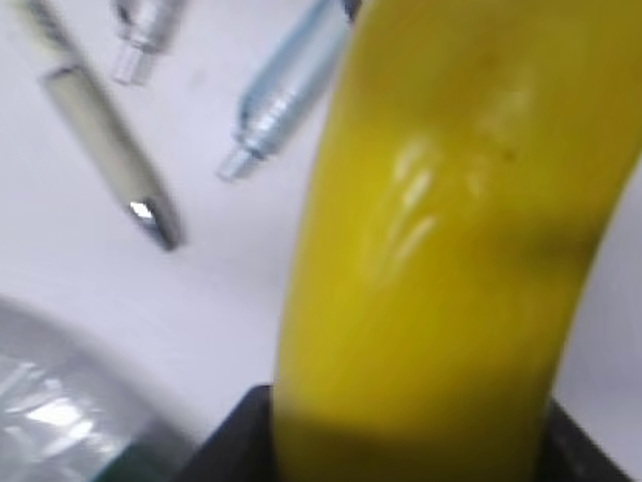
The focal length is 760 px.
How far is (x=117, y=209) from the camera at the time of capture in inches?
8.62

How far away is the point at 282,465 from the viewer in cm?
9.5

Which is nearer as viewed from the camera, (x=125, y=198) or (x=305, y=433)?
(x=305, y=433)

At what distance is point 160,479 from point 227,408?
0.029m

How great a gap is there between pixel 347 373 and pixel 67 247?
0.160 meters

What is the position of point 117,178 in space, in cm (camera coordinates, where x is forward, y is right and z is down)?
(21.0, -5.4, -1.7)

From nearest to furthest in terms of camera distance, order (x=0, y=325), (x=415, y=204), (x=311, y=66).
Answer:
(x=415, y=204)
(x=311, y=66)
(x=0, y=325)

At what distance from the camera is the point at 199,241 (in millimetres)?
217

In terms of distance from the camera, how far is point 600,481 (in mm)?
86

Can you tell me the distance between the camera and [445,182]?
73mm

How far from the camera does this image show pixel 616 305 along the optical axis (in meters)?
0.204

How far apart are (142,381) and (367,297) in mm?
165

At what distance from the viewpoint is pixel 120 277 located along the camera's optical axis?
22.3 centimetres

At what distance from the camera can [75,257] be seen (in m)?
0.224

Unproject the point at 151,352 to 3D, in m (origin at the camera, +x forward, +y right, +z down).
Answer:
(0.227, -0.049, 0.032)

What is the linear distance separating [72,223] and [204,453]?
0.459ft

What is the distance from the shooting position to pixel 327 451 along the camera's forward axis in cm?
8.6

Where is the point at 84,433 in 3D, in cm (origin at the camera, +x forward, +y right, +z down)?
(20.9, -6.2, 5.1)

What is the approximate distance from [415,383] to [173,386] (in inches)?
6.29

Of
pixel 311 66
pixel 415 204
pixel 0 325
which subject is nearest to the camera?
pixel 415 204

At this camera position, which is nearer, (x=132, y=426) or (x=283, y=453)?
(x=283, y=453)

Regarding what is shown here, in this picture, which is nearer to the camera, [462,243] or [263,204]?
[462,243]

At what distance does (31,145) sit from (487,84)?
6.91 inches
